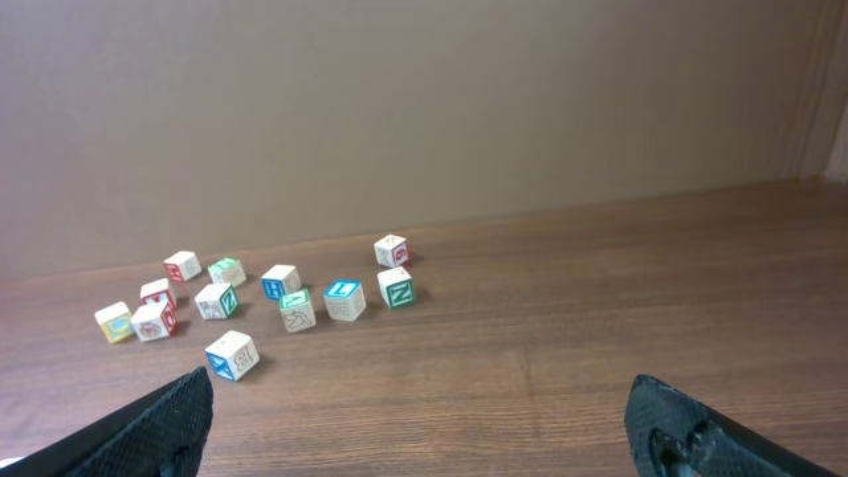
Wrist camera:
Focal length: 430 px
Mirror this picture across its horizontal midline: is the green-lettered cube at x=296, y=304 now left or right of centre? Left.
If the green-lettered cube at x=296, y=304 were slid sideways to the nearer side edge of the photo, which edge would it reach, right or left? Left.
